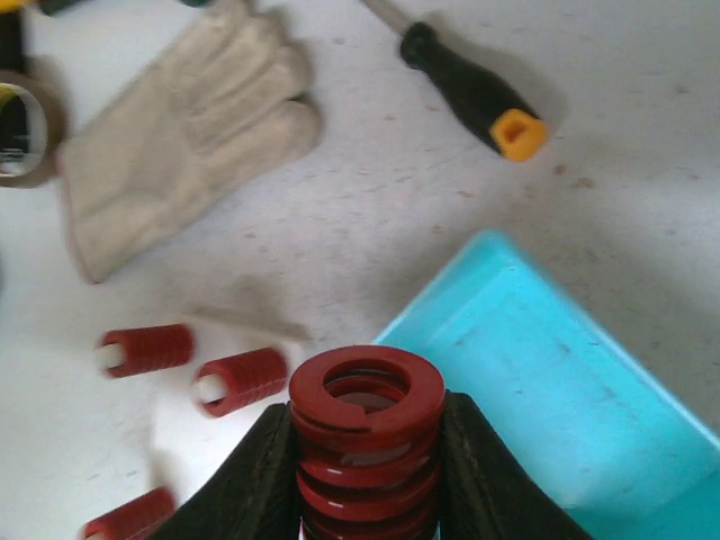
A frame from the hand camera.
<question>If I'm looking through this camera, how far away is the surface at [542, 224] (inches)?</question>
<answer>9in</answer>
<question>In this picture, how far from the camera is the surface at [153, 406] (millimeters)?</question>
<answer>336mm</answer>
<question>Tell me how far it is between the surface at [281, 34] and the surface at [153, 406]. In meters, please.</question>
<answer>0.29m</answer>
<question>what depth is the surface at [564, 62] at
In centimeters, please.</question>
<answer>22cm</answer>
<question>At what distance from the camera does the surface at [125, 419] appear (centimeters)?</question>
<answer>35cm</answer>
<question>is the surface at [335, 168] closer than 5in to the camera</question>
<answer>no</answer>
